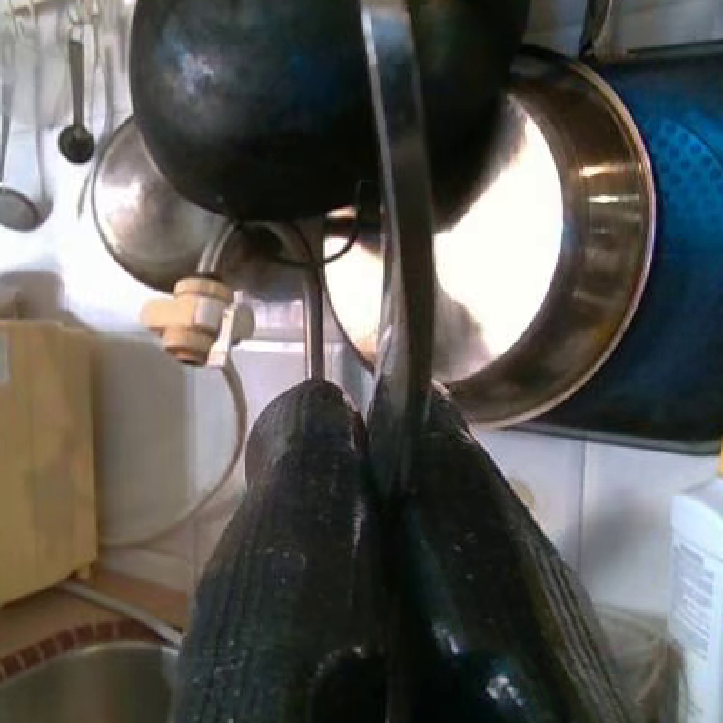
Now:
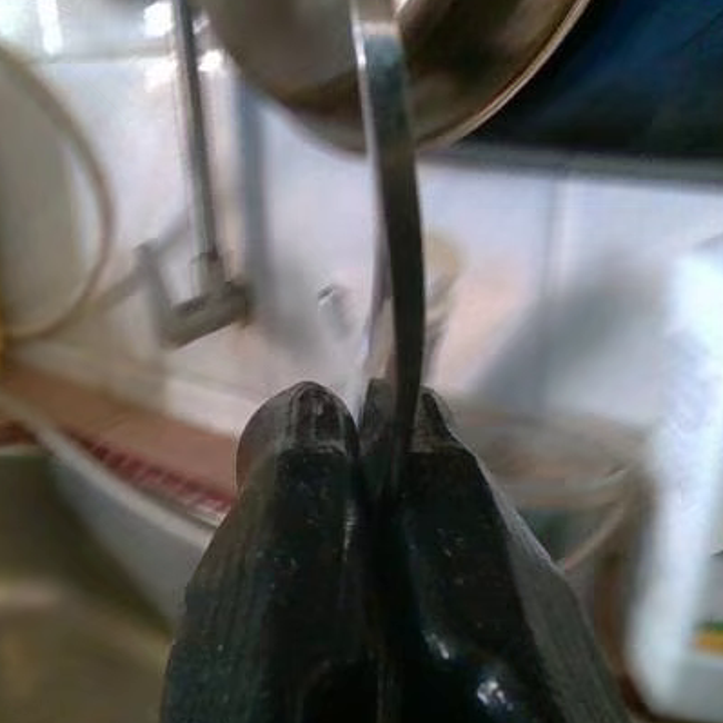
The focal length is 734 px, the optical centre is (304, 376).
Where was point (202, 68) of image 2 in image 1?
[329, 350]
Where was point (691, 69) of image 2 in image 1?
[670, 390]
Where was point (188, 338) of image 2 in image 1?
hidden
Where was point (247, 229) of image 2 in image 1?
hidden
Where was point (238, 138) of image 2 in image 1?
hidden
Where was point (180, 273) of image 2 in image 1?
hidden
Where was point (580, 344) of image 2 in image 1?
[606, 554]
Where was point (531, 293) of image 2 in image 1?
[569, 518]
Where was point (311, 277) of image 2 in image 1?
hidden
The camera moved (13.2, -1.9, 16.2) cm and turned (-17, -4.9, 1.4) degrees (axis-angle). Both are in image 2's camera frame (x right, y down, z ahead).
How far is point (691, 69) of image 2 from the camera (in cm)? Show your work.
In image 1: (670, 390)
Lens distortion: small
Without the rotation = (670, 390) rotated by (17, 4.9, -1.4) degrees = (768, 151)
Shift in y = 151 - 69 = 82 px
Pixels from centre = 151 - 376 = -225 px
Depth = (focal length · move down - pixels from centre · move ahead) / shift = (734 · (-1.9) - (-225) · 16.2) / 82 = (-1394.6 - (-3645)) / 82 = 2250.4 / 82 = 27.4 cm
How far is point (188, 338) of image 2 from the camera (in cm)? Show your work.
In image 1: hidden, so can't triangulate
Estimated depth ≈ 46.9 cm
